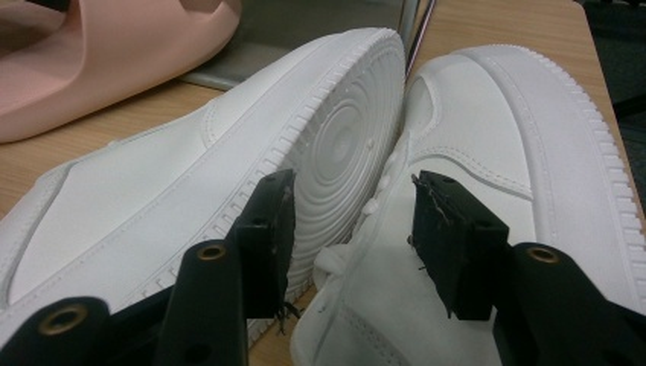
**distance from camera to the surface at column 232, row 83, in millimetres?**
300 millimetres

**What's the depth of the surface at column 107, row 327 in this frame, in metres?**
0.055 metres

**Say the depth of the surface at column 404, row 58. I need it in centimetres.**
18.8 centimetres

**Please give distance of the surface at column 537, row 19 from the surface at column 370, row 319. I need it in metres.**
0.440 metres

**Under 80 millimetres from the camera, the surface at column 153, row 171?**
No

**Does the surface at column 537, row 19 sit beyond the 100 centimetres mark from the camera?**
No

